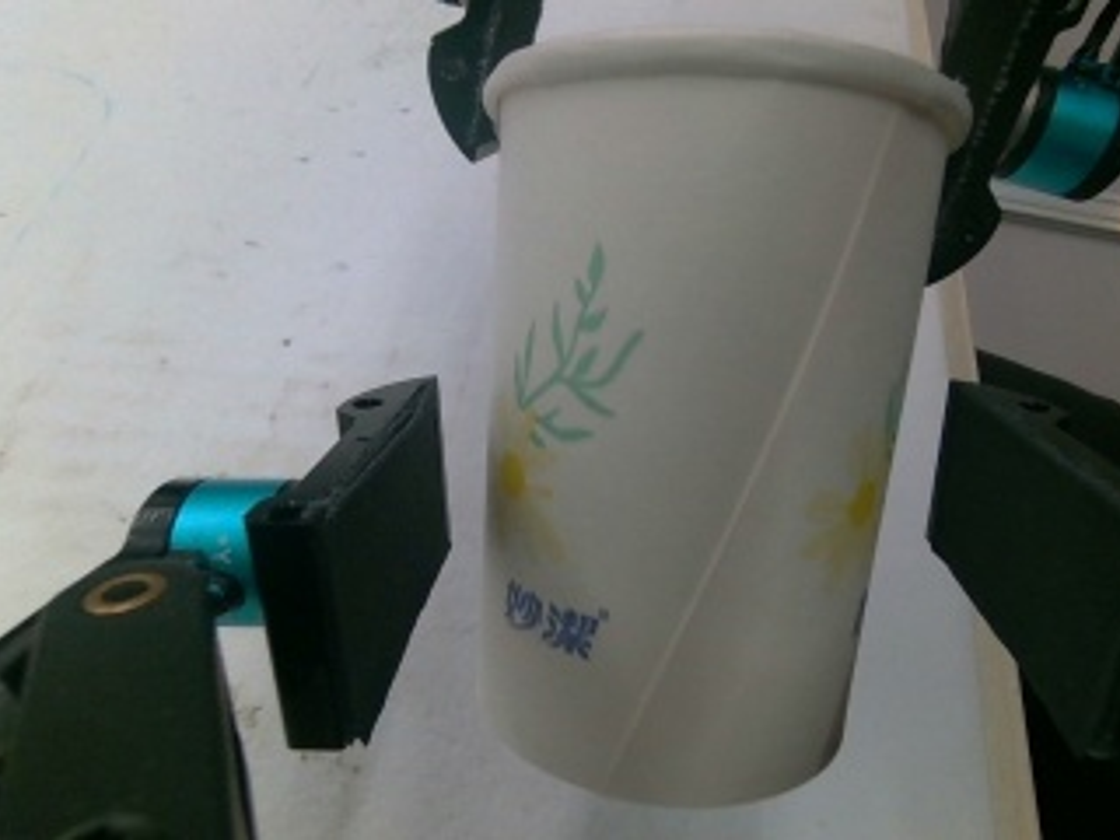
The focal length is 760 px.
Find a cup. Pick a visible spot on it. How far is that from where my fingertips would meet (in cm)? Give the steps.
Where the fingertips would meet: at (688, 469), depth ≈ 11.4 cm
Cup: at (722, 159), depth ≈ 7.1 cm
Ahead = object depth - fingertip depth = 7.1 - 11.4 = -4.3 cm
Right of the fingertips ≈ 0.0 cm
Down from the fingertips ≈ -3.2 cm
Total distance = sqrt(ahead^2 + right^2 + down^2) = sqrt((-4.3)^2 + 0.0^2 + (-3.2)^2) = 5.4 cm
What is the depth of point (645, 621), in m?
0.083
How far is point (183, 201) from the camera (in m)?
0.259
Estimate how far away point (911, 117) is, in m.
0.075
